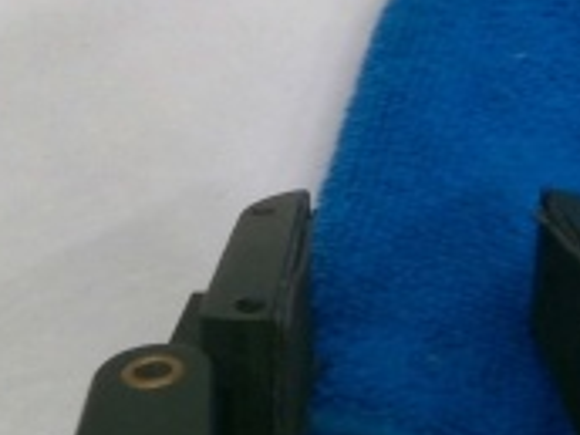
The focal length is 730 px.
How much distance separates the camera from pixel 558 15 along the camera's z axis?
14.8 cm

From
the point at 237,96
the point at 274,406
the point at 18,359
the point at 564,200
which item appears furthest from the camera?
the point at 237,96

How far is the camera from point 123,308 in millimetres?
127

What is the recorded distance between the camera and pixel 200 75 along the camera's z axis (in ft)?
0.484

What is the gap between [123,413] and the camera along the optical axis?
6.6cm

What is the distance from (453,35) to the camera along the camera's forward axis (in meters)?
0.138

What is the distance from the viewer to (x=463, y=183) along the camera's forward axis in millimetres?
122

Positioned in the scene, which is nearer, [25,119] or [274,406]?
[274,406]

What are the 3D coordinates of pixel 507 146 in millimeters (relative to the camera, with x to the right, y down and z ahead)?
(39, -13, 128)

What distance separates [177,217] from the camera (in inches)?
5.28

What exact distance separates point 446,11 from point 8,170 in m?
0.088

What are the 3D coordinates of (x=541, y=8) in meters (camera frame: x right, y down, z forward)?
(0.052, -0.044, 0.148)

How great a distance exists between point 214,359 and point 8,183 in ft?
0.251

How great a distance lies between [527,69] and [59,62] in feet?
0.300

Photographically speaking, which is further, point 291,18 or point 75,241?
point 291,18

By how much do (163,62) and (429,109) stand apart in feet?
0.181

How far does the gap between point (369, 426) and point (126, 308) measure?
48 millimetres

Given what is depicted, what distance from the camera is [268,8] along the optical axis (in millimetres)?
156

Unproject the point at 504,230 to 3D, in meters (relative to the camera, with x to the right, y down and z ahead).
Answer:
(0.036, 0.002, 0.120)

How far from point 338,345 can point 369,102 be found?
0.044 m

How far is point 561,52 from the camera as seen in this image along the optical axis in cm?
14.4

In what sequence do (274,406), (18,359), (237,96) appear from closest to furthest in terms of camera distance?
(274,406)
(18,359)
(237,96)
